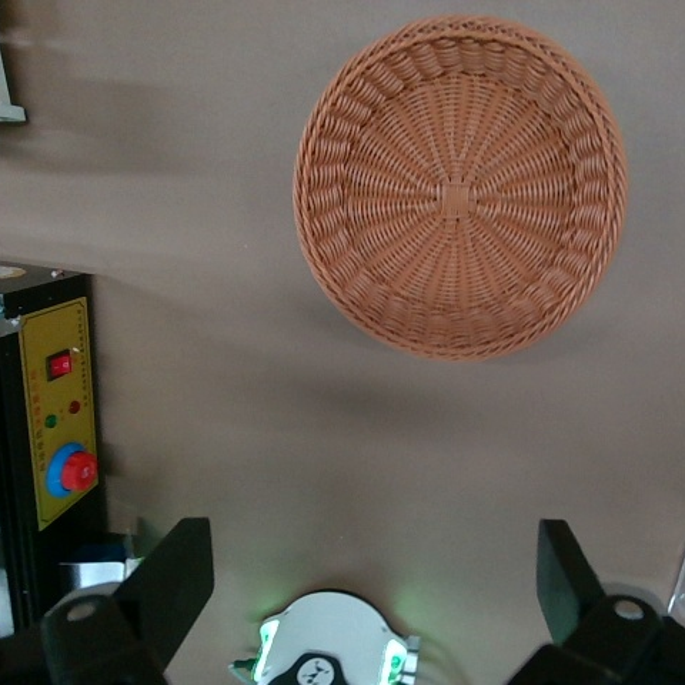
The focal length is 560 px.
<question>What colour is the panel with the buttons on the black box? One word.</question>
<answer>Yellow</answer>
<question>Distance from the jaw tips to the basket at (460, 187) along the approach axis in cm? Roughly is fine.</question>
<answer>The basket at (460, 187): 39 cm.</answer>
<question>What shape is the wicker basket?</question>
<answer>Round, like a shallow bowl</answer>
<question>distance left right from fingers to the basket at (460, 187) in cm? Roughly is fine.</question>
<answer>It's 5 cm to the right.</answer>
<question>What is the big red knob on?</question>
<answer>The red knob is on the front panel of the black box.</answer>
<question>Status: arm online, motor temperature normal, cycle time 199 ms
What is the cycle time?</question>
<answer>The cycle time is 199 ms.</answer>
